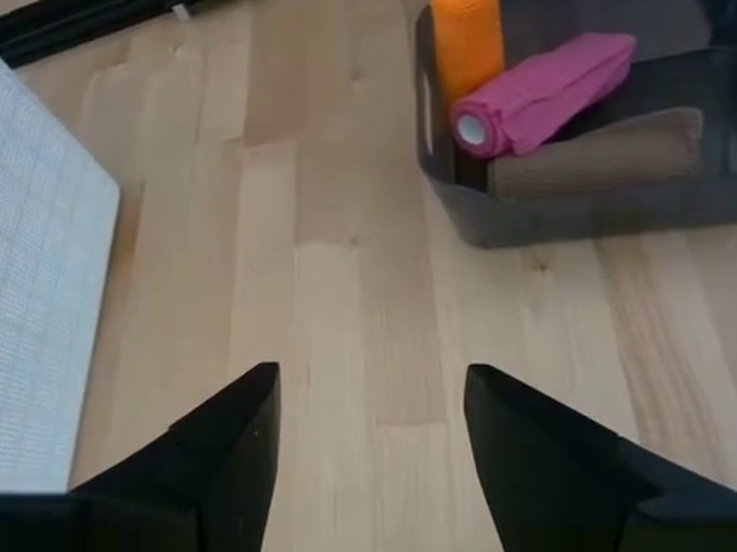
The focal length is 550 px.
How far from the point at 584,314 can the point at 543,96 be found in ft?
0.419

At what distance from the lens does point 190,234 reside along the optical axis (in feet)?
1.447

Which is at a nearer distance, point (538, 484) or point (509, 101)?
point (538, 484)

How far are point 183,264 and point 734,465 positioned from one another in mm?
372

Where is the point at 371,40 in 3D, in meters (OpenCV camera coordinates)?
(0.001, -0.205, 0.486)

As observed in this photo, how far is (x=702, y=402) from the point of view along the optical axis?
0.300 meters

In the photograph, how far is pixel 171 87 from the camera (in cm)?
53.9

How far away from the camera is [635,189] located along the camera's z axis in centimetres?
31.0

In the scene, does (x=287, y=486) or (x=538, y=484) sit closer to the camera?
(x=538, y=484)

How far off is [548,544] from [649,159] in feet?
0.926

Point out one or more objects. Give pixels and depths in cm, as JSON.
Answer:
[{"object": "tan roll", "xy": [592, 150], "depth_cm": 32.1}]

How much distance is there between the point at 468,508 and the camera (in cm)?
30.8

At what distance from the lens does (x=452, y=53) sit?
33.5 cm

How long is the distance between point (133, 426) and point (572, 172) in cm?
32.8

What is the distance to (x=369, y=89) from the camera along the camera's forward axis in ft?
1.510

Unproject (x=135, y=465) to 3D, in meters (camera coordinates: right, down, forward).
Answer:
(-0.027, 0.022, 0.062)

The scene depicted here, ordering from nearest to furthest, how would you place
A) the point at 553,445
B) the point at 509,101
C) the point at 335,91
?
the point at 553,445 < the point at 509,101 < the point at 335,91

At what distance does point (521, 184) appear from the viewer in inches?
12.88
